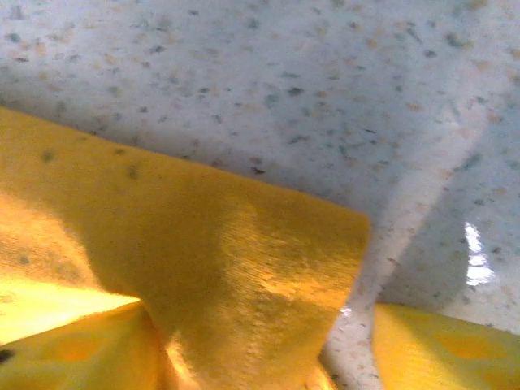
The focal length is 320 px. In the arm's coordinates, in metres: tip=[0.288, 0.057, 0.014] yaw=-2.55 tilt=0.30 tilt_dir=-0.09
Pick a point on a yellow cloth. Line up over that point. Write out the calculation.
Yellow cloth: at (244, 260)
Going straight down, the gripper lands at: (265, 316)
Error right in the picture ≈ -0.004 m
Error up in the picture ≈ 0.021 m
Picture right, in the arm's axes = (cos(yaw), sin(yaw)) = (cos(-2.55), sin(-2.55)) = (-0.830, -0.558)
Picture up, in the arm's axes = (-sin(yaw), cos(yaw)) = (0.558, -0.830)
Move = error right × picture right + error up × picture up = -0.004 × (-0.830, -0.558) + 0.021 × (0.558, -0.830) = (0.015, -0.015) m
Goal = tip + move = (0.288, 0.057) + (0.015, -0.015) = (0.303, 0.042) m
Length of the move = √(0.015² + (-0.015)²) = 0.021 m
Already lined up (within 0.02 m)? 0.021 ≥ 0.02, so no
